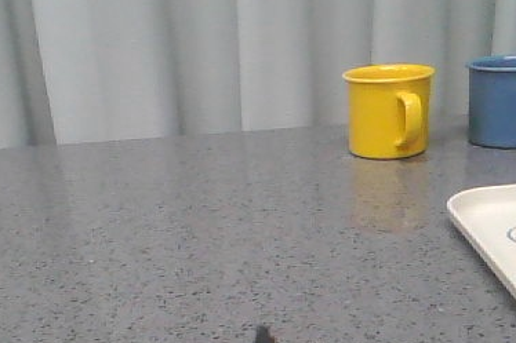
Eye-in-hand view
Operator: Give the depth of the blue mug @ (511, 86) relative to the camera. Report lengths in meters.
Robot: about 0.545 m
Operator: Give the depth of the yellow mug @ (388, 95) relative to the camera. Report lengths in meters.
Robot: about 0.540 m
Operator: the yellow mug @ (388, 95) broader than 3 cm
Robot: yep
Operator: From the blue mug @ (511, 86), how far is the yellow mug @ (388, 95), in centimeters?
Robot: about 9.9 cm
